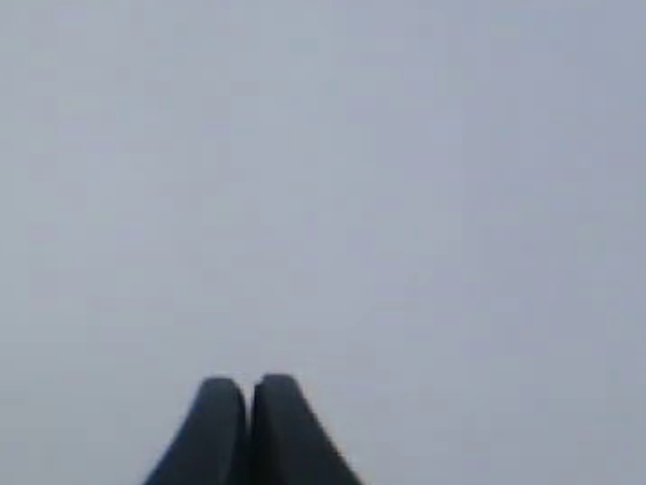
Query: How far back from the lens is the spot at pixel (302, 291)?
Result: About 675 millimetres from the camera.
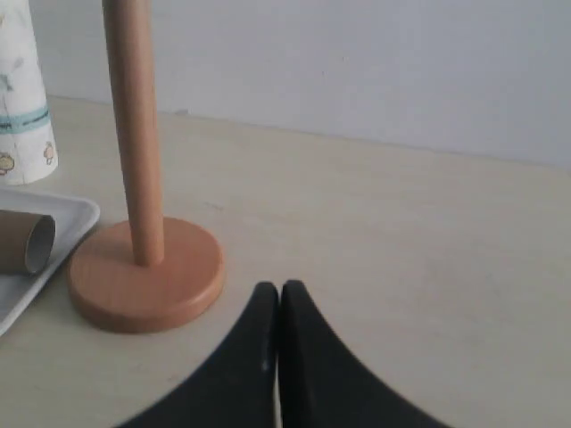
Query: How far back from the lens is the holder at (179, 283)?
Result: About 353 millimetres from the camera.
